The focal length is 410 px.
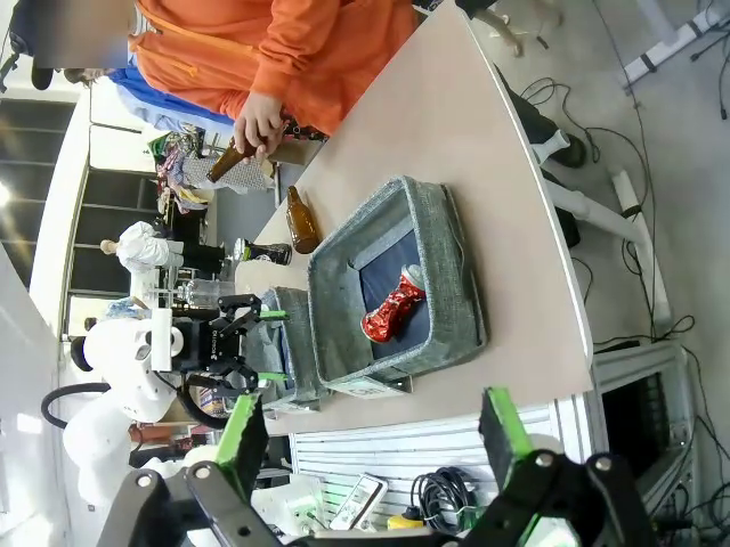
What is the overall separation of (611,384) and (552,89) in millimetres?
1201

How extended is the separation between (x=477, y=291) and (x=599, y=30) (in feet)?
4.581

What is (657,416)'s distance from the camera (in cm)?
95.8

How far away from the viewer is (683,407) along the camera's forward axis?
0.917m

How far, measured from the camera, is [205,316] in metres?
0.560

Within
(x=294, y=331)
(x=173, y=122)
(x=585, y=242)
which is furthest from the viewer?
(x=173, y=122)

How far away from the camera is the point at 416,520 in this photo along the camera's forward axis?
2.305 ft

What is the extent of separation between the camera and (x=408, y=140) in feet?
2.021

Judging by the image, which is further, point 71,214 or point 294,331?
point 71,214

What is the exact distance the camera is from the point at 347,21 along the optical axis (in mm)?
672

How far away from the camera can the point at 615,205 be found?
1176 millimetres

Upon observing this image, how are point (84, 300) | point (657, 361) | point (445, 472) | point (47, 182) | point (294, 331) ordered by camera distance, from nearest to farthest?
point (445, 472), point (294, 331), point (657, 361), point (47, 182), point (84, 300)

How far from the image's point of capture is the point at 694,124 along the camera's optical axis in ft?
2.983

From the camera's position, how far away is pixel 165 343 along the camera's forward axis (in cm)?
45.5

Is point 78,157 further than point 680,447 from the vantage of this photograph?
Yes

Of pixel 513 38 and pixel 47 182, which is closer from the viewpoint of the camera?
pixel 513 38

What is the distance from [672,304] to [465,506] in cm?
92.9

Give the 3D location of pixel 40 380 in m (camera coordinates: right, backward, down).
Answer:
(-4.091, -3.869, 1.246)

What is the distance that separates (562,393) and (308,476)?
974mm

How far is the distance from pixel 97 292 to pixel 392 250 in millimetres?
6560

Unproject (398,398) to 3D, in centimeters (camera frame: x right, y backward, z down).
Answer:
(5.0, -59.8, 17.7)

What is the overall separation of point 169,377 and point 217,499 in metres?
0.481

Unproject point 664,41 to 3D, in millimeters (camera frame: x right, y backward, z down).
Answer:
(969, -897, -778)
